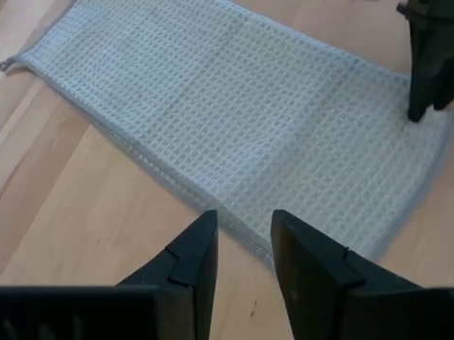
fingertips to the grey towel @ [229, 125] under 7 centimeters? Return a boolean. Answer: false
